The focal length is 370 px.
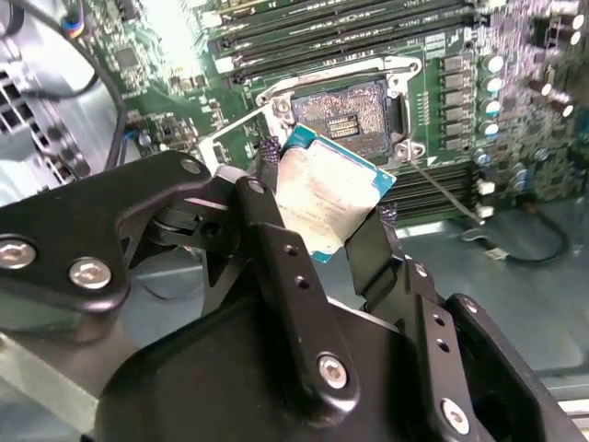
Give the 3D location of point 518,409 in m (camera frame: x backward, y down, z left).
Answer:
(-0.083, 0.044, -0.052)

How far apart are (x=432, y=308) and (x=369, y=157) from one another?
0.167 m

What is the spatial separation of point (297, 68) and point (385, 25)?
55 millimetres

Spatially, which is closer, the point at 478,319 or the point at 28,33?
the point at 478,319

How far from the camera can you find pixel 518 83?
0.221 metres

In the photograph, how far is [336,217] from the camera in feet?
0.495

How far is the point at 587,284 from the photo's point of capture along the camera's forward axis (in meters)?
0.208

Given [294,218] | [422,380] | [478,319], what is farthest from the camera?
[294,218]

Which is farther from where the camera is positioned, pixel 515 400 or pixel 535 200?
pixel 535 200

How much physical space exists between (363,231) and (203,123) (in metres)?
0.145

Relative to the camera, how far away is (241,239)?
0.097 m

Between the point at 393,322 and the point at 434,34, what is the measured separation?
0.581 ft

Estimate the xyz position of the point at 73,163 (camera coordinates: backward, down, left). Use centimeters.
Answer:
(-27.6, -4.2, 16.8)

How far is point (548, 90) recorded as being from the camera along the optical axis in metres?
0.212

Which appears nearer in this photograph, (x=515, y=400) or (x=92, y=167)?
(x=515, y=400)

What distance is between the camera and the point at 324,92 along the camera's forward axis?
22.5cm

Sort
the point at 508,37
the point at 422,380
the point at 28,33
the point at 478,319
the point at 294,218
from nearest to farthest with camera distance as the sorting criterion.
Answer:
the point at 422,380 < the point at 478,319 < the point at 294,218 < the point at 508,37 < the point at 28,33

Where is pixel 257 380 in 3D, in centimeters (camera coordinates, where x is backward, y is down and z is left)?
(-6.2, 2.7, 0.6)

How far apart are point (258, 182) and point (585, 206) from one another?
224 mm

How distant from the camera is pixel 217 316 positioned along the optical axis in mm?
70

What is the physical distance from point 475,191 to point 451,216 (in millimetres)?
32

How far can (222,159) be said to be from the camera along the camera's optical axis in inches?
10.17

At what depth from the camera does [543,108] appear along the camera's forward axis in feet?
0.753
